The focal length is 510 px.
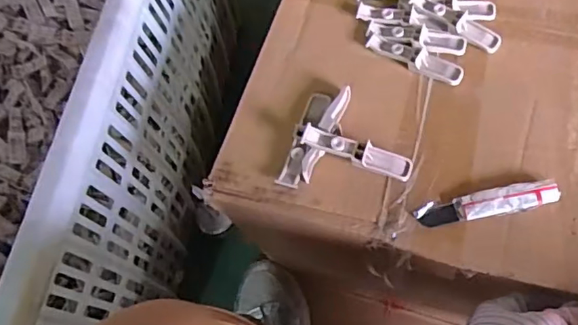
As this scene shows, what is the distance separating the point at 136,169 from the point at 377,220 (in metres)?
0.29

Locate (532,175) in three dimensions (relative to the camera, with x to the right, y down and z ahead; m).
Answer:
(0.212, 0.012, 0.420)

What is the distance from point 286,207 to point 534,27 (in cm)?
30.5

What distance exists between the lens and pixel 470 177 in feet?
1.42

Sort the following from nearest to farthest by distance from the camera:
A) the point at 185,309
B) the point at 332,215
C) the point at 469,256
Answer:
the point at 185,309, the point at 469,256, the point at 332,215

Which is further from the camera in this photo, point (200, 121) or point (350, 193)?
point (200, 121)

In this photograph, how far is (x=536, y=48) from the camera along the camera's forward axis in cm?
47.2

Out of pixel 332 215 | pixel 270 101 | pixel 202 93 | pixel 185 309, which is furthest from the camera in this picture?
pixel 202 93

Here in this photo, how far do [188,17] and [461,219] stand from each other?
457 mm

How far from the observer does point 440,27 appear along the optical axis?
0.49 m

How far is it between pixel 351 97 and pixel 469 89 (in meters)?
0.11

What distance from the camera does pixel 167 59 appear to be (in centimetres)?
63.4

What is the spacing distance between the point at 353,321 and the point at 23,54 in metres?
0.62

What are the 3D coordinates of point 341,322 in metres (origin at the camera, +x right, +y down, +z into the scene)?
(0.073, 0.219, 0.698)

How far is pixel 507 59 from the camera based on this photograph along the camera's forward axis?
0.47m

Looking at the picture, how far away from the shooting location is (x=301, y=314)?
27.50 inches

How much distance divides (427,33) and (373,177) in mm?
162

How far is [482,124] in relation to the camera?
1.487 ft

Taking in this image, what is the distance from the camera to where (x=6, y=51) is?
2.626 feet

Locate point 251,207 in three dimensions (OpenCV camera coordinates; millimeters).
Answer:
(-32, 40, 463)

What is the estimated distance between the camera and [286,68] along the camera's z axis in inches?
19.94

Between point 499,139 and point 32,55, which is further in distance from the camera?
point 32,55
